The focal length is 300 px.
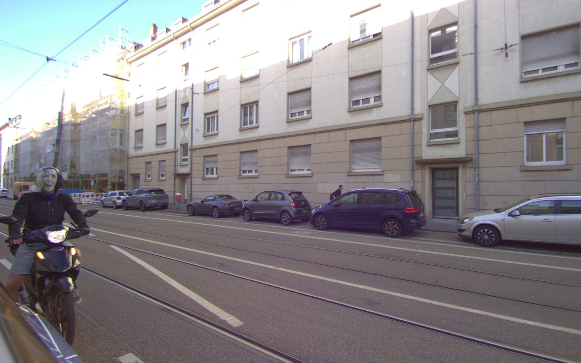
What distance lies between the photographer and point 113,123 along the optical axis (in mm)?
31960

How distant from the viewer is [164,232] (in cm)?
1053

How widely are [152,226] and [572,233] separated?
1332 centimetres

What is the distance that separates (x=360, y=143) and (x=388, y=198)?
5530mm

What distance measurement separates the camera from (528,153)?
1141cm

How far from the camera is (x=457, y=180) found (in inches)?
513

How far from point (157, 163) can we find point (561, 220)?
2740 centimetres

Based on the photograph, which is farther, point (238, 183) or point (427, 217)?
point (238, 183)

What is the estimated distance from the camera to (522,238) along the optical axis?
26.9ft

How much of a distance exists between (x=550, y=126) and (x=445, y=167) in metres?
3.74

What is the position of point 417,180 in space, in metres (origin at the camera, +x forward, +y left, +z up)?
(13.55, -5.91, 0.00)

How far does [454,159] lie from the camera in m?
12.4

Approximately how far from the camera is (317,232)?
11208mm

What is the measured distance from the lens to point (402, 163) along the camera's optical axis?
45.8ft

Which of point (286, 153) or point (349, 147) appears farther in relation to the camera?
point (286, 153)

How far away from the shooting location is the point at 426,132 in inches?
527

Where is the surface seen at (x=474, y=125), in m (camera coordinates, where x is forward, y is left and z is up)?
(12.27, -7.63, 2.18)

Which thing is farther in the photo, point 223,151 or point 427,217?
point 223,151

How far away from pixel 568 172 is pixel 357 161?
315 inches

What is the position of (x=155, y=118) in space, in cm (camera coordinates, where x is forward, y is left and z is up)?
(2801, 1213, 557)

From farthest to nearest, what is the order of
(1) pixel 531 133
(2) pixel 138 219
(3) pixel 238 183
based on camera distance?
(3) pixel 238 183 > (2) pixel 138 219 > (1) pixel 531 133

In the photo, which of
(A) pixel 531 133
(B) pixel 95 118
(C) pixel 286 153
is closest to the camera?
(A) pixel 531 133

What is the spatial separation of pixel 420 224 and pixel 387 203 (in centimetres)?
143
